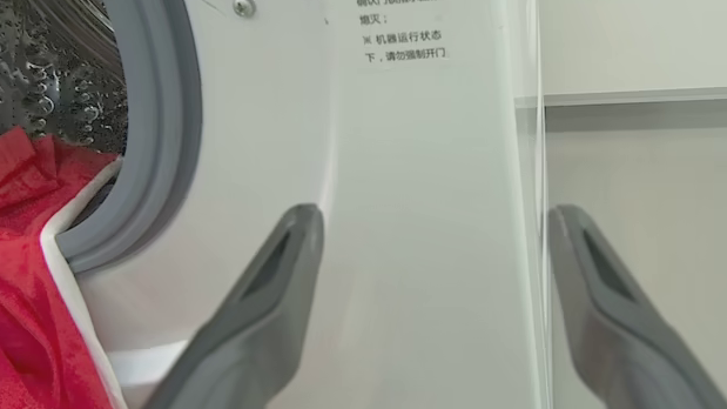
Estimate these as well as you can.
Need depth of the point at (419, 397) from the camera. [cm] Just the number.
31.1
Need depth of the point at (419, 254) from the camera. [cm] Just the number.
24.5
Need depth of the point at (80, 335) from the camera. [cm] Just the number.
33.5
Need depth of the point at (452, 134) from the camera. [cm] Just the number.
20.4
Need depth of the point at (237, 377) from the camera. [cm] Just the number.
7.5
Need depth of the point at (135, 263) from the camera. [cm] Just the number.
32.0
